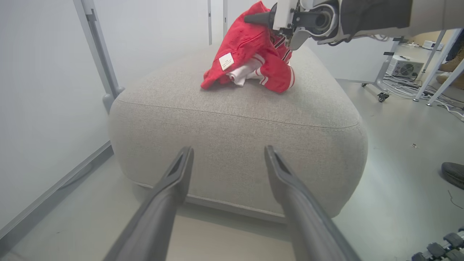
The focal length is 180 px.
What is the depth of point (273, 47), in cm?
32.2
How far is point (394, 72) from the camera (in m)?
1.551
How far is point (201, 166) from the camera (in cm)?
35.9
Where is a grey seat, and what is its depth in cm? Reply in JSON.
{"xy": [236, 119], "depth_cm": 31.4}
